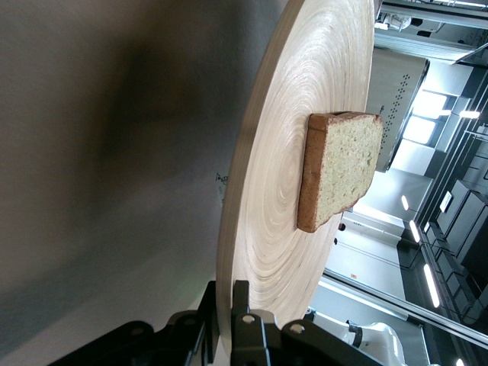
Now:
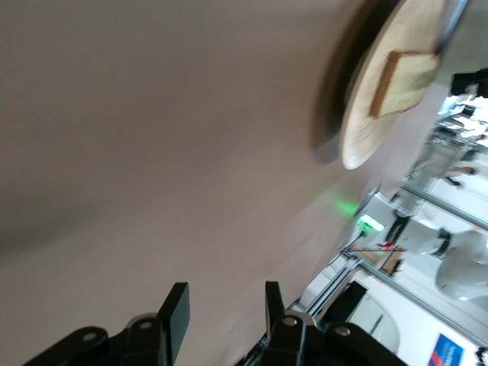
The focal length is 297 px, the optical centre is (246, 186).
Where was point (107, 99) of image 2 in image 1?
out of view
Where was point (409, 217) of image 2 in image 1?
[314, 313]
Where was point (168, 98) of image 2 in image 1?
out of view
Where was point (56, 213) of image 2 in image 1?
out of view
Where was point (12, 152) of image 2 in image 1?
out of view
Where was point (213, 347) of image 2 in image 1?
out of view
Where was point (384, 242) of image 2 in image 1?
hidden
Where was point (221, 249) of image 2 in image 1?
out of view
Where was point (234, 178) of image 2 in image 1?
out of view
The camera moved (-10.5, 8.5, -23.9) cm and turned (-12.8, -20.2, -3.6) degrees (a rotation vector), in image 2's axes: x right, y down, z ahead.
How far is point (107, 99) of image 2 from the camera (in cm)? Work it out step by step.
Same point in image 1: out of view, so can't triangulate
Estimated depth ≈ 18.4 cm
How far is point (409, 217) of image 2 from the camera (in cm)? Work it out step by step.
Same point in image 1: (314, 313)
Lens distortion: small
With the camera's turn undone = (314, 313) rotated by (12.8, 20.2, 3.6) degrees = (422, 260)
Disparity in y = 260 - 217 = 43 px
Pixels from centre = 260 - 186 = 74 px
Depth = (focal length · move down - pixels from centre · move ahead) / disparity = (297 · 8.5 - 74 · (-23.9)) / 43 = (2524.5 - (-1768.6)) / 43 = 4293.1 / 43 = 99.8 cm
